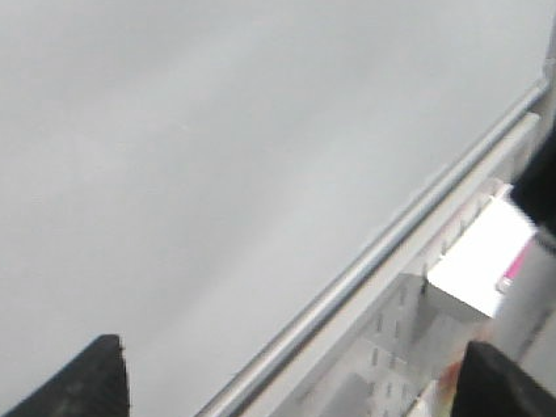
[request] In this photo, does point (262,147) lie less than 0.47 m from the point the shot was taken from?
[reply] yes
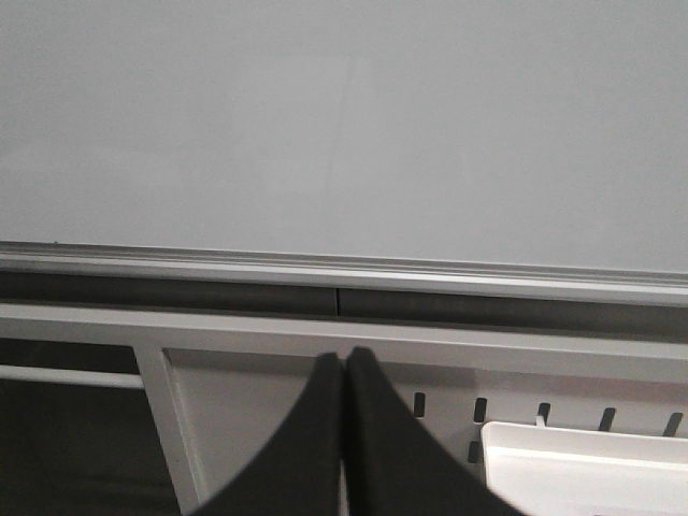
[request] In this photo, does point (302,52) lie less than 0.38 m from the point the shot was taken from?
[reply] yes
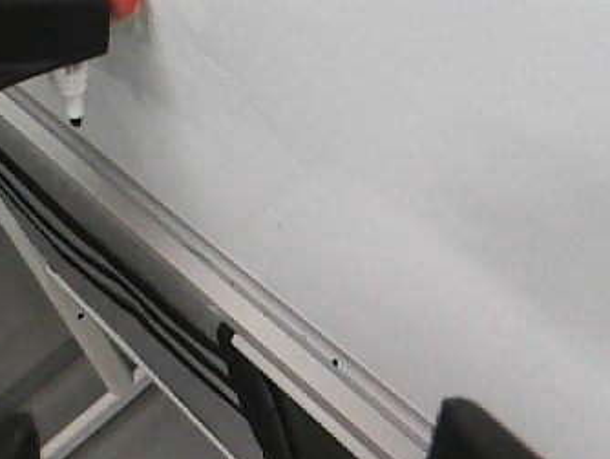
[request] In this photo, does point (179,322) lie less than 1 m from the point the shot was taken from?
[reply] yes
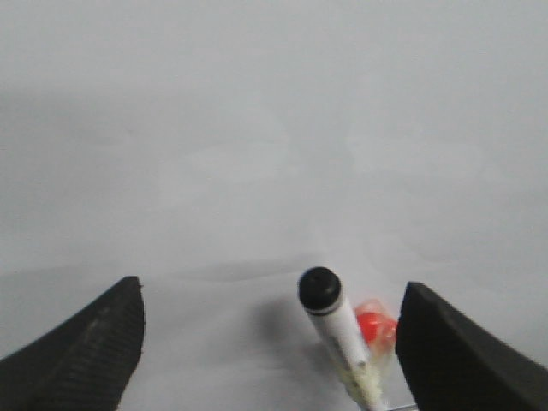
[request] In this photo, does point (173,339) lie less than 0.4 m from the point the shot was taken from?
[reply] yes
